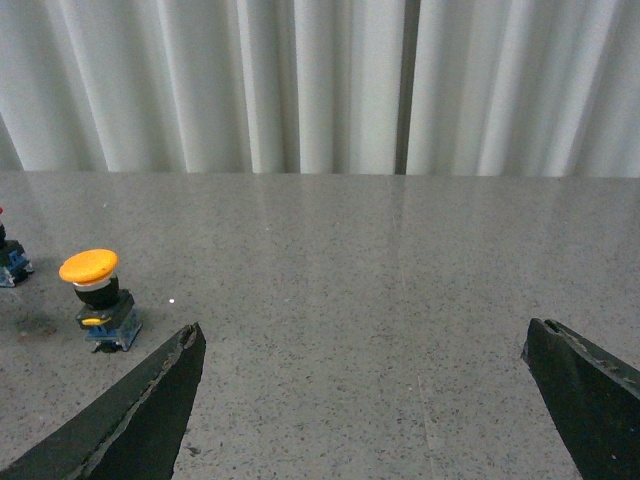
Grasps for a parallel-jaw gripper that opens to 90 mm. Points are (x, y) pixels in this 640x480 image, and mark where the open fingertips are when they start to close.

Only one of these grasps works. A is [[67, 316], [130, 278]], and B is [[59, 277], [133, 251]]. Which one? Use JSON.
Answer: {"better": "A", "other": "misses"}

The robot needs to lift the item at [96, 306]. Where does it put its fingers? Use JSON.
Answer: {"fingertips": [[55, 310], [141, 282]]}

